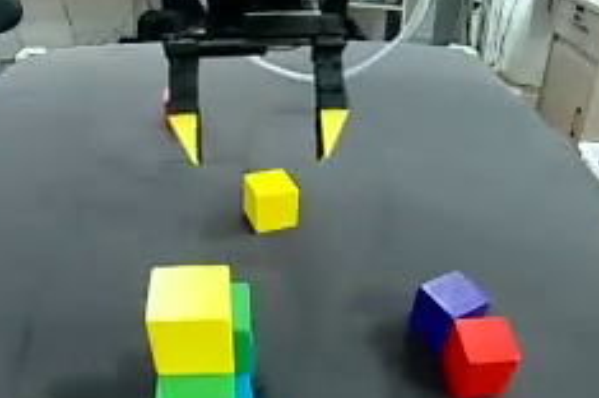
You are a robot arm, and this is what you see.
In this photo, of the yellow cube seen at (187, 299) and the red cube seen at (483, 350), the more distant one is the red cube.
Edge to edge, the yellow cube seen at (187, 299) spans 0.030 m.
